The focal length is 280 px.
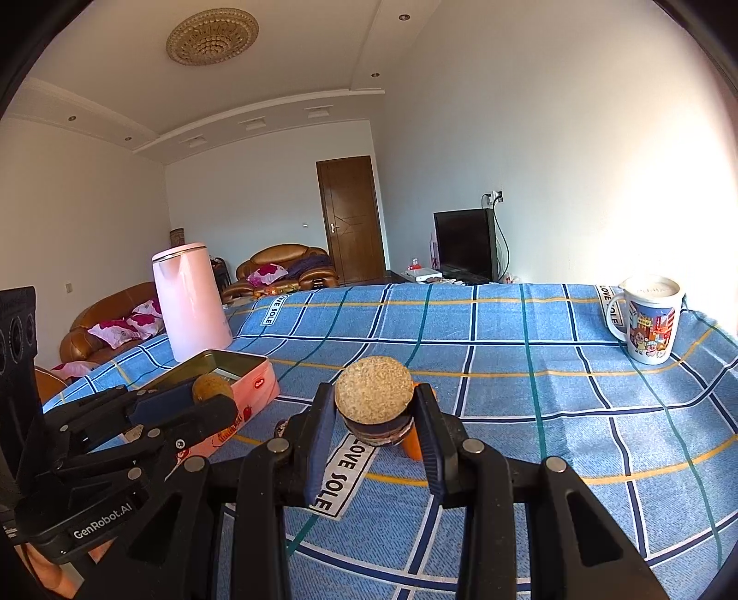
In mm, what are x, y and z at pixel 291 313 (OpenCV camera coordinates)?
(-157, -9, 538)

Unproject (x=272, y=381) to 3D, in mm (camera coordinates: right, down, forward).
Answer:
(-120, 76, 321)

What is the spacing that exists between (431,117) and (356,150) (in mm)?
2335

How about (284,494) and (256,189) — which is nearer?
(284,494)

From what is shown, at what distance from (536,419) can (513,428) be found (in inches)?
1.00

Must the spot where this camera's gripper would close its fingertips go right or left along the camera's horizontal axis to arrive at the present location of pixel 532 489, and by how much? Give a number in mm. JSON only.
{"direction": "right", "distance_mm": 45}

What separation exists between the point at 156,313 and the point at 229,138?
2948mm

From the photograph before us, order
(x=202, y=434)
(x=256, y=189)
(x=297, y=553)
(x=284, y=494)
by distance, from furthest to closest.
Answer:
(x=256, y=189) > (x=297, y=553) > (x=202, y=434) > (x=284, y=494)

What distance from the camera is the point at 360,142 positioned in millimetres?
3992

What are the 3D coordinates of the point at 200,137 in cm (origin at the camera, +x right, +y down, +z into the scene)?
(-251.4, -264.4, 295.4)

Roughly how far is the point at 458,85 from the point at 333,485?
2299mm

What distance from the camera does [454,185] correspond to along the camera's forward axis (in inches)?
79.84

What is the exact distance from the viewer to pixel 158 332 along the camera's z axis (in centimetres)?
206.0

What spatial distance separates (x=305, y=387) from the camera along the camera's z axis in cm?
33.4

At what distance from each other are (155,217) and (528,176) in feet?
15.206

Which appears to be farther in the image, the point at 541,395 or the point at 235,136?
the point at 235,136

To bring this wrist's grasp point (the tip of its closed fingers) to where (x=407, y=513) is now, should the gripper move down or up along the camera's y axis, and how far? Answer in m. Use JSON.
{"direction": "down", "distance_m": 0.096}

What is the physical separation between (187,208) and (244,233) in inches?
44.64

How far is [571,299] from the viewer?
360 mm

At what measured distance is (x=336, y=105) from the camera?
3.150 meters

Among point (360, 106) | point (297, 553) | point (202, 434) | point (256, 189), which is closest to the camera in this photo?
point (202, 434)

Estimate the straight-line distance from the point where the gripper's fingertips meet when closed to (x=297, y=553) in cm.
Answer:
12.5

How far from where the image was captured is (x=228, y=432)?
0.825 feet

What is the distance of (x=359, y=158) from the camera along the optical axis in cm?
409.6

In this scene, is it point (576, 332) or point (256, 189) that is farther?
point (256, 189)

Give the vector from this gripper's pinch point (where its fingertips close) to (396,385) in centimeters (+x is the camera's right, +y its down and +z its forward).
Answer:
(0.9, -0.9, -1.4)

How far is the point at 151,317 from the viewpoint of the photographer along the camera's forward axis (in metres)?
2.169
